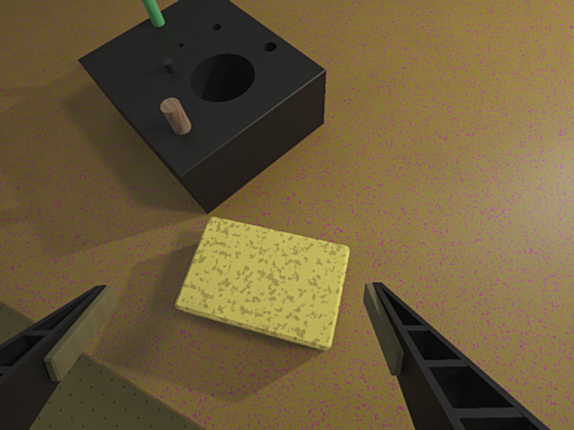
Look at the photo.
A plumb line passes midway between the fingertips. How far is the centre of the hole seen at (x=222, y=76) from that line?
178 mm
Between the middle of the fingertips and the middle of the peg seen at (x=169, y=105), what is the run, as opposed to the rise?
143 mm
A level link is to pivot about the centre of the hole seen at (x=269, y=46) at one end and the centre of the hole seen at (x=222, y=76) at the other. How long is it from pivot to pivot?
46 mm
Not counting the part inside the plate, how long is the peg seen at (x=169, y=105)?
22 mm
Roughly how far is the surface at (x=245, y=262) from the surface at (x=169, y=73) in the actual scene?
159 mm
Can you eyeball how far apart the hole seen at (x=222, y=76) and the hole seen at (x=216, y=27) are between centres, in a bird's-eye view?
57 mm
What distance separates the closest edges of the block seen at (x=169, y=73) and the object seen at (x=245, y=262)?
23 mm
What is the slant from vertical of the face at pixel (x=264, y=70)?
90 degrees
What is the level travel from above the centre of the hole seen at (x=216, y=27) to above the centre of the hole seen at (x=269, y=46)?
53 mm
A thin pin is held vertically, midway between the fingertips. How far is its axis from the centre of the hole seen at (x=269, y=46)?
203 mm
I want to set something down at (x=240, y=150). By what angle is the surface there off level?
90 degrees
